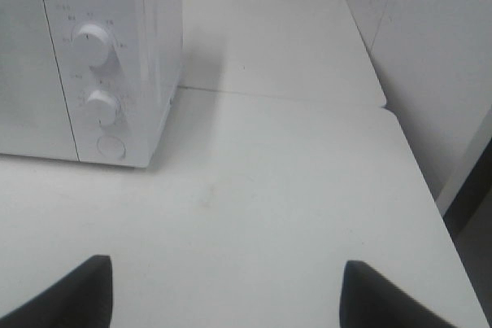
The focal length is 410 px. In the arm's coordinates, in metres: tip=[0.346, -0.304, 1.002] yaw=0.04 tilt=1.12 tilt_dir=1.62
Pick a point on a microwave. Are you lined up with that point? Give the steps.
Microwave: at (75, 77)
Where the gripper would land if lowered vertically: below the picture
Error right in the picture ≈ -0.171 m
Error up in the picture ≈ 0.340 m
Picture right, in the arm's axes = (cos(yaw), sin(yaw)) = (cos(0.04), sin(0.04)) = (0.999, 0.040)
Picture up, in the arm's axes = (-sin(yaw), cos(yaw)) = (-0.040, 0.999)
Move = error right × picture right + error up × picture up = -0.171 × (0.999, 0.040) + 0.340 × (-0.040, 0.999) = (-0.184, 0.333) m
Goal = tip + move = (0.346, -0.304) + (-0.184, 0.333) = (0.162, 0.029) m
Distance to move = √((-0.184)² + 0.333²) = 0.380 m
Lined up (within 0.02 m)? 0.380 ≥ 0.02, so no
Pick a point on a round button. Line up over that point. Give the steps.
Round button: at (93, 46)
Where the gripper would land if lowered vertically: below the picture
Error right in the picture ≈ -0.136 m
Error up in the picture ≈ 0.326 m
Picture right, in the arm's axes = (cos(yaw), sin(yaw)) = (cos(0.04), sin(0.04)) = (0.999, 0.040)
Picture up, in the arm's axes = (-sin(yaw), cos(yaw)) = (-0.040, 0.999)
Move = error right × picture right + error up × picture up = -0.136 × (0.999, 0.040) + 0.326 × (-0.040, 0.999) = (-0.149, 0.320) m
Goal = tip + move = (0.346, -0.304) + (-0.149, 0.320) = (0.197, 0.016) m
Distance to move = √((-0.149)² + 0.320²) = 0.353 m
Lined up before the move (within 0.02 m)? 0.353 ≥ 0.02, so no
